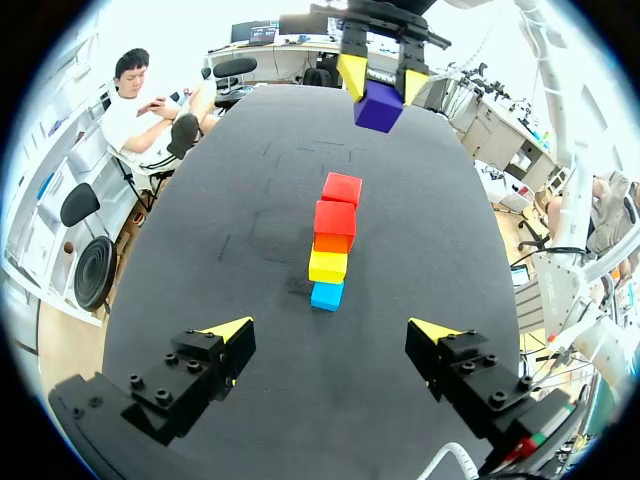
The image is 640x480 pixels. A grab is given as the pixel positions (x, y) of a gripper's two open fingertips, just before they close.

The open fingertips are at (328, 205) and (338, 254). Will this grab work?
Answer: No

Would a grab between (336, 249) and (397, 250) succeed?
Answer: No

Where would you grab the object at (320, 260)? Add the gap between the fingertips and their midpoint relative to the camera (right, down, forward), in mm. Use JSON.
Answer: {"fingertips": [[302, 225], [361, 237]], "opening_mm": 55, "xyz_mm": [2, -12, 188]}

